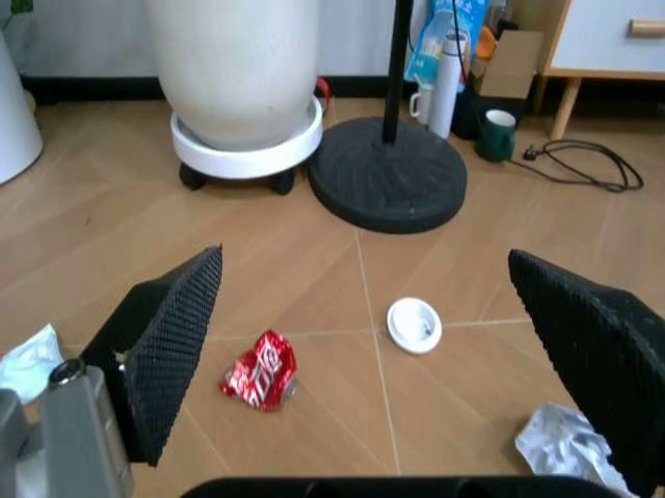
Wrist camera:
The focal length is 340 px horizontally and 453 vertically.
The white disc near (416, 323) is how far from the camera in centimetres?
58.6
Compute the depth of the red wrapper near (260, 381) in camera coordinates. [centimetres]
49.0
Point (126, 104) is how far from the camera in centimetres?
116.9
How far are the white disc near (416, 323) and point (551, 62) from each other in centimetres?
75.8
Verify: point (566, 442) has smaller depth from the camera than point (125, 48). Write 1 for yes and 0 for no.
1
